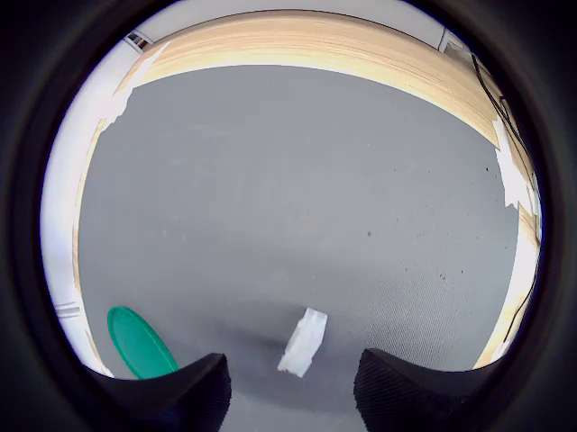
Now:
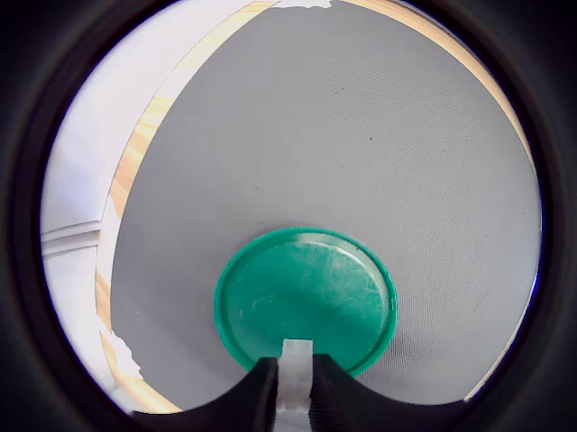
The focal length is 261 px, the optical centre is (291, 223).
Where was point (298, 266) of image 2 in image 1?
[123, 325]
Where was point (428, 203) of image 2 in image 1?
[159, 286]
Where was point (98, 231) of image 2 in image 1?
[79, 307]
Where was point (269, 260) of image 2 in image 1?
[116, 322]
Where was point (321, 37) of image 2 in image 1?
[110, 165]
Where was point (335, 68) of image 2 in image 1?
[112, 197]
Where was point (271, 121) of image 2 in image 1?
[99, 248]
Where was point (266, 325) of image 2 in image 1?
[130, 355]
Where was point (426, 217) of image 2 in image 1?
[160, 296]
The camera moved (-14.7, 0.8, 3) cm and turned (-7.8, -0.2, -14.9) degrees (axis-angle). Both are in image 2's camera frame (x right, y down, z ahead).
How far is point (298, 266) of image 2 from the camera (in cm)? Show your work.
Same point in image 1: (123, 325)
Lens distortion: too large to triangulate
Estimated depth ≈ 10.8 cm
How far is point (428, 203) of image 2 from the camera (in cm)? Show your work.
Same point in image 1: (159, 286)
Lens distortion: too large to triangulate
Estimated depth ≈ 10.1 cm
